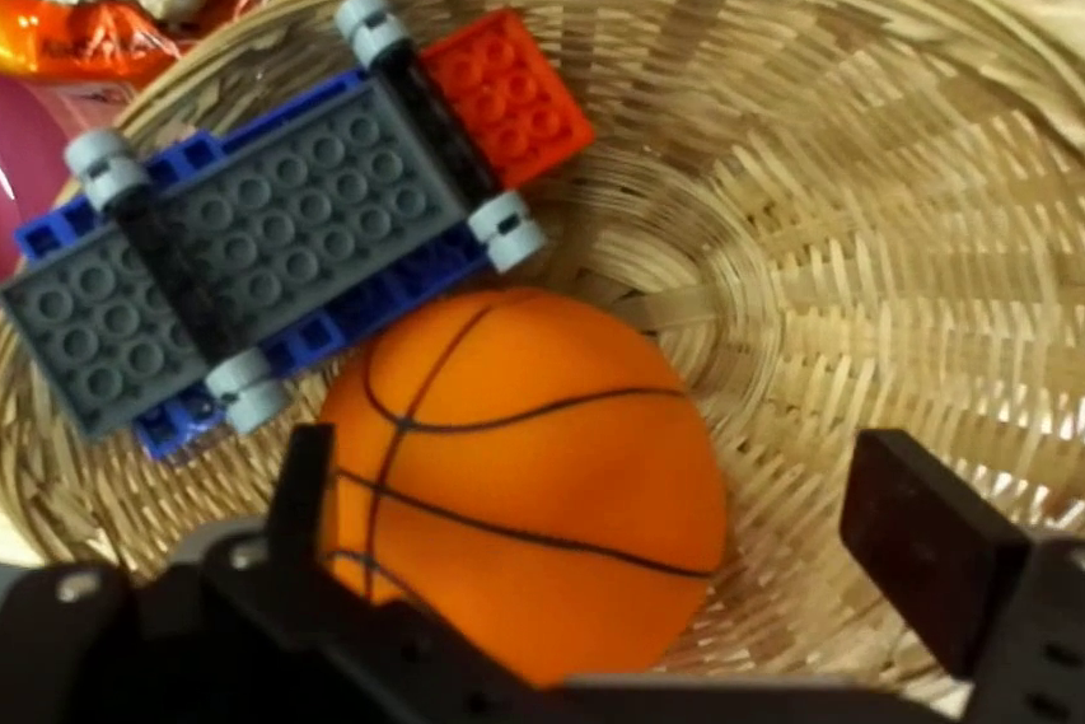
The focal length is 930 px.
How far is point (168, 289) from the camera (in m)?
0.162
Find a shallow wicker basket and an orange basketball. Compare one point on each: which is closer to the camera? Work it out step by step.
Shallow wicker basket: pixel (1043, 50), depth ≈ 13.9 cm
Orange basketball: pixel (536, 458), depth ≈ 16.1 cm
Compare the depths: 13.9 < 16.1
Answer: shallow wicker basket
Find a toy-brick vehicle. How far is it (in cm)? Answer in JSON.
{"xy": [270, 232], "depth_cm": 16.9}
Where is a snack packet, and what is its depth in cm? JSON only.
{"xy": [52, 14], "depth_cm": 21.5}
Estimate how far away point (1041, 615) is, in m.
0.097
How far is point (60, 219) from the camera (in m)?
0.166
